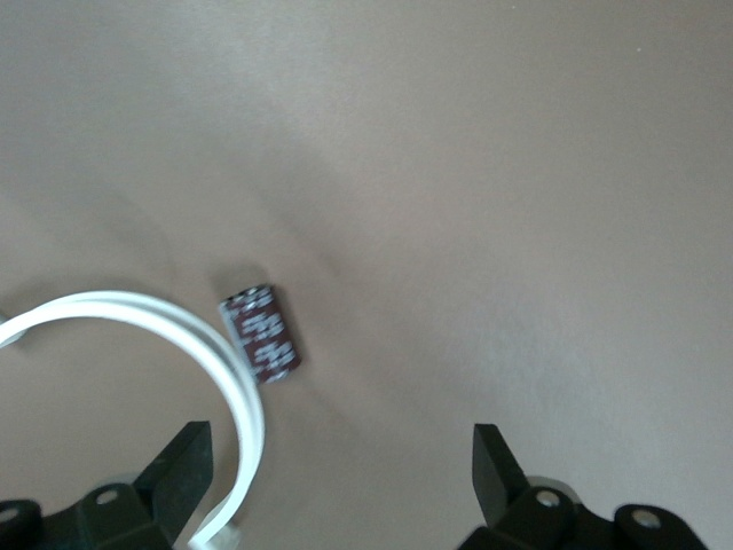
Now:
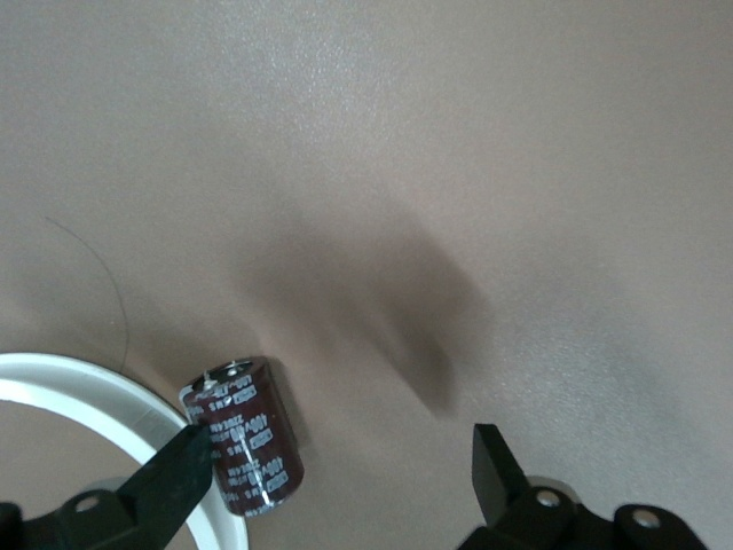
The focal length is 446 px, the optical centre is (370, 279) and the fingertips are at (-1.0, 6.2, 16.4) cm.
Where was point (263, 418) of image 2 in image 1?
[278, 316]
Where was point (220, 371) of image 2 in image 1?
[244, 292]
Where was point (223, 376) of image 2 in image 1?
[247, 293]
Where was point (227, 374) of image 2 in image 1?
[249, 292]
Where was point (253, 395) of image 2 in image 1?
[270, 301]
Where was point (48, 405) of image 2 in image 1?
[131, 317]
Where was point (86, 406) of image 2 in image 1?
[155, 317]
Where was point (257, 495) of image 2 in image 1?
[274, 368]
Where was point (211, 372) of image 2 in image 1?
[238, 294]
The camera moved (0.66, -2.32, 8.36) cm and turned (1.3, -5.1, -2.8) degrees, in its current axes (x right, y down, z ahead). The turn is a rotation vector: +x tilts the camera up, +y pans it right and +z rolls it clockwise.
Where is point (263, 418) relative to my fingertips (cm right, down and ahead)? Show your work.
Match in image 1: (278, 316)
Lens distortion: small
With the camera's turn undone = (278, 316) rotated by (-1.3, 5.1, 2.8) degrees = (317, 322)
Parallax in y = 322 - 418 = -96 px
Pixels from centre = 322 - 279 = 43 px
Depth = (focal length * move down - pixels from centre * move ahead) / parallax = (446 * (-2.32) - 43 * 8.36) / (-96) = (-1034.72 - 359.48) / (-96) = -1394.2 / (-96) = 14.5 cm
Right of the camera = (x - centre x) * depth / focal length = (263 - 370) * 14.5 / 446 = -3.5 cm
Down from the camera = (y - centre y) * depth / focal length = (418 - 279) * 14.5 / 446 = 4.5 cm
From the fingertips = (right, down, depth) - fingertips = (-3.5, 4.5, 14.5) - (-1.0, 6.2, 16.4) = (-2.5, -1.7, -1.9) cm
Would closing now pinch that exact spot? no
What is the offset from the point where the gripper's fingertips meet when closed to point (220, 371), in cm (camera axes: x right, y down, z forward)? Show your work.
Match in image 1: (244, 292)
Lens distortion: small
With the camera's turn undone = (244, 292) rotated by (-1.3, 5.1, 2.8) degrees = (285, 297)
Parallax in y = 297 - 371 = -74 px
Pixels from centre = 297 - 279 = 18 px
Depth = (focal length * move down - pixels from centre * move ahead) / parallax = (446 * (-2.32) - 18 * 8.36) / (-74) = (-1034.72 - 150.48) / (-74) = -1185.2 / (-74) = 16.0 cm
Right of the camera = (x - centre x) * depth / focal length = (220 - 370) * 16.0 / 446 = -5.4 cm
Down from the camera = (y - centre y) * depth / focal length = (371 - 279) * 16.0 / 446 = 3.3 cm
From the fingertips = (right, down, depth) - fingertips = (-5.4, 3.3, 16.0) - (-1.0, 6.2, 16.4) = (-4.4, -2.9, -0.4) cm
Would closing now pinch that exact spot? no
